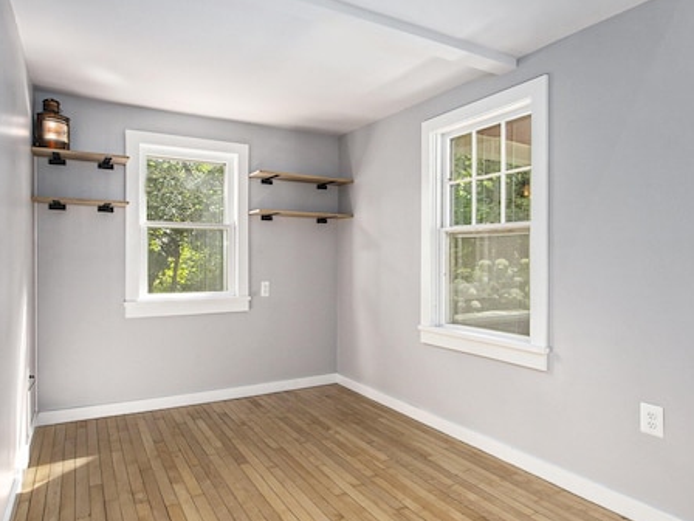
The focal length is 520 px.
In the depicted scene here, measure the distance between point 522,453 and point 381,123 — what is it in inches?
112

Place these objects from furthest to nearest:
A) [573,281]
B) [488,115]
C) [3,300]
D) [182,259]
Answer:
[182,259], [488,115], [573,281], [3,300]

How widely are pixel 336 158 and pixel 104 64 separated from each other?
233 centimetres

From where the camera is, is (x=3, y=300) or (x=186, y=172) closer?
(x=3, y=300)

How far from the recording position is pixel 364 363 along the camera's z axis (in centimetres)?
475

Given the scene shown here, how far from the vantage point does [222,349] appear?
460cm

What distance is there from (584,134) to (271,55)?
1856 millimetres

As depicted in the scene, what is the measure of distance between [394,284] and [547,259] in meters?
1.59

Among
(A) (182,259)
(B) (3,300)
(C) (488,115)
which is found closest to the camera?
(B) (3,300)

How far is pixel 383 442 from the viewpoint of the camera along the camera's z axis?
357 centimetres

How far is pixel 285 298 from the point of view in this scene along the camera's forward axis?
4922 millimetres

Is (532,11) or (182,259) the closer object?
(532,11)

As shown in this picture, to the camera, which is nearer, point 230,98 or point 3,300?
point 3,300

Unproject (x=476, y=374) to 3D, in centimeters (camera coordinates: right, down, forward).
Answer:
(88, 77, 351)

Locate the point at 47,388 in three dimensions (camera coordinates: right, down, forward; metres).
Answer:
(-2.21, 0.95, 3.94)

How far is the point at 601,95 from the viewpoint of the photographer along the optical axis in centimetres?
268

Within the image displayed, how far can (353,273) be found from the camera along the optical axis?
193 inches

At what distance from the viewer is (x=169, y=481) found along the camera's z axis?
2.98 metres

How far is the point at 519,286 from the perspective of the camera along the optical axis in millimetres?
3273

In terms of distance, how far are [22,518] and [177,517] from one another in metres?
0.74

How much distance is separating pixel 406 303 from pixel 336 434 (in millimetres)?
1170

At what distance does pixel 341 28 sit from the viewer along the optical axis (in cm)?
280

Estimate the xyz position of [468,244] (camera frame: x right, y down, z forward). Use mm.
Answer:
(875, -116, 3732)
